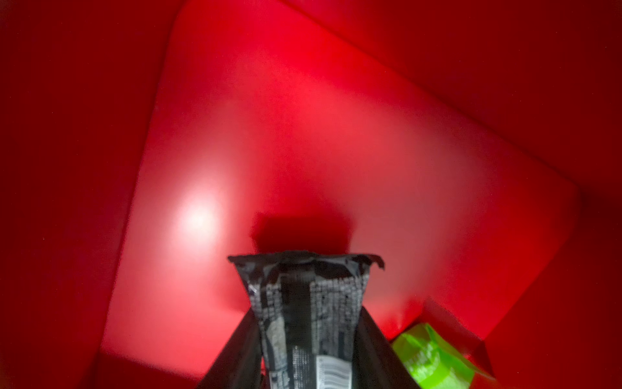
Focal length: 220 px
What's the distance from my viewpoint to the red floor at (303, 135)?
0.077 m

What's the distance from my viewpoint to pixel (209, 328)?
0.099 m

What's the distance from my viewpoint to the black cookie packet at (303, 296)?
0.076 m

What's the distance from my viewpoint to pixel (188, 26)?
0.063 m

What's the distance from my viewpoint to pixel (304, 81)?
0.072 m

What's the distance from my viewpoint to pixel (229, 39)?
0.066 m

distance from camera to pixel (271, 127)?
0.075 m

